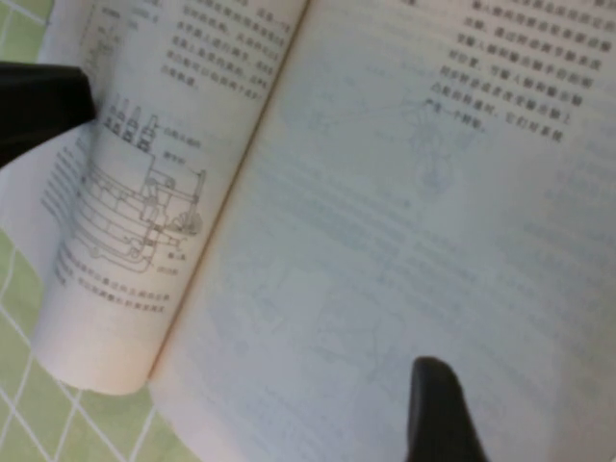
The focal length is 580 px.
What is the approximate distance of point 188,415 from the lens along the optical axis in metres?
0.243

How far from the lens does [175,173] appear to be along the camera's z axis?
0.710 feet

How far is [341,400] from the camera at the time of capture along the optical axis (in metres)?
0.201

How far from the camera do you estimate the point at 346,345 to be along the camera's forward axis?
0.201 m

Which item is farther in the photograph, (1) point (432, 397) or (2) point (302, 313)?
(2) point (302, 313)

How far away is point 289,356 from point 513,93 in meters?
0.116

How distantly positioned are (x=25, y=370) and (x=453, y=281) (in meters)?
0.262

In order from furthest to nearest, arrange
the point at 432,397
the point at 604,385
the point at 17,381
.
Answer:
the point at 17,381
the point at 604,385
the point at 432,397

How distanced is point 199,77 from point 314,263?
78 millimetres

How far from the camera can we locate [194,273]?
24.1cm

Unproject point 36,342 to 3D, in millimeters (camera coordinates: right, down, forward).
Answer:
(-111, 41, 242)

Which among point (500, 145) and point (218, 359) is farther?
point (218, 359)

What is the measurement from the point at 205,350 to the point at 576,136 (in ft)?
0.510

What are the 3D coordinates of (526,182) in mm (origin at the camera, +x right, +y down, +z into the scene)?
(64, -18, 171)

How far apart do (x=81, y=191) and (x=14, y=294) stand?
151mm

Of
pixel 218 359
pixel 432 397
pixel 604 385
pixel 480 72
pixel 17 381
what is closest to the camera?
pixel 432 397

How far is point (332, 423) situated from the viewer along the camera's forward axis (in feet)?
0.665

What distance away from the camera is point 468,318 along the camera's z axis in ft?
0.583

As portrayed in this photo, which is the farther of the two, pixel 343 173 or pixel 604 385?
pixel 343 173

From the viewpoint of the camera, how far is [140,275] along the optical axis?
22.5 centimetres

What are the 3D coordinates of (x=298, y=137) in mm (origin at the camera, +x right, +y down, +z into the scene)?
(-3, -40, 216)

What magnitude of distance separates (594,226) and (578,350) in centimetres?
3.4

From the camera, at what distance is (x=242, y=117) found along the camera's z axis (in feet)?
0.714
